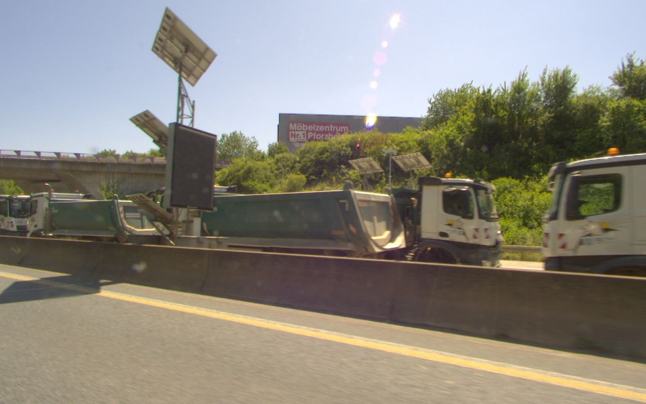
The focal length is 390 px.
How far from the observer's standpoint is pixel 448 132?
36.8 m

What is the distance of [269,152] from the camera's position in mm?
71367

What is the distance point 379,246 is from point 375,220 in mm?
1002

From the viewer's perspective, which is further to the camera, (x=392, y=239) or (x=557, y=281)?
(x=392, y=239)

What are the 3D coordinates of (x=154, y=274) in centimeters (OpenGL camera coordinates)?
(-369, -153, -873)

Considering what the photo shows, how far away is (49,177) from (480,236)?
6205 cm

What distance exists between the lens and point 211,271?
7855mm

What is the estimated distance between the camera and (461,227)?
36.6 ft

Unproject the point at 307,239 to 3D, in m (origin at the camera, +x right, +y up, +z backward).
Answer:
(-0.43, -1.01, -10.98)

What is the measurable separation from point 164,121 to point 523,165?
28435mm

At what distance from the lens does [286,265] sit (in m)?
6.85

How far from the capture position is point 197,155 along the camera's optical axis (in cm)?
1055

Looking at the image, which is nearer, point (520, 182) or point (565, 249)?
point (565, 249)

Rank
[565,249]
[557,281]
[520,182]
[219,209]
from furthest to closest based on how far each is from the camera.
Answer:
[520,182], [219,209], [565,249], [557,281]

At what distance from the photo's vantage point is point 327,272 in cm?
641

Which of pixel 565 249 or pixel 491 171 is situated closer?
pixel 565 249

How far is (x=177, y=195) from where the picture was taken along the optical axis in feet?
32.9

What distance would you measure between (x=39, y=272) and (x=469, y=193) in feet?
37.7

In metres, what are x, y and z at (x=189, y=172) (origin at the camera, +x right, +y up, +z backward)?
(-3.46, 0.72, -10.34)

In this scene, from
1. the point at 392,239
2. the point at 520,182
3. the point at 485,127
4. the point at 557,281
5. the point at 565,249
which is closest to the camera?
the point at 557,281

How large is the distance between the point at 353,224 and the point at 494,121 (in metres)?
28.0

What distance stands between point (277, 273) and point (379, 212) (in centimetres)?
496

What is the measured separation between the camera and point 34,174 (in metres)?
56.0
